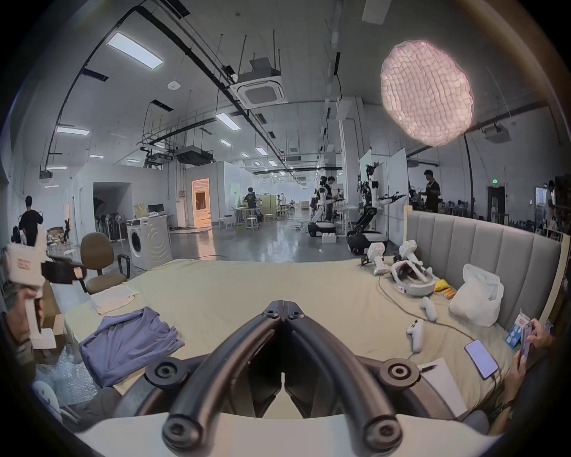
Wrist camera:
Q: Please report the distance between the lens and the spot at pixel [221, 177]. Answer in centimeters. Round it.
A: It's 669 cm away.
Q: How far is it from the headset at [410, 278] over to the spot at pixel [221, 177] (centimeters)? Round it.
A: roughly 732 cm
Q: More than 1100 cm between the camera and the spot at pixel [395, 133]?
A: nope
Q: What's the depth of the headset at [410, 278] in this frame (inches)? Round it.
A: I'd say 29 in.
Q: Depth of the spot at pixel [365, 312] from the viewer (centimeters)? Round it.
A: That's 56 cm.
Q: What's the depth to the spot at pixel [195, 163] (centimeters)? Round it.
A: Looks like 657 cm.
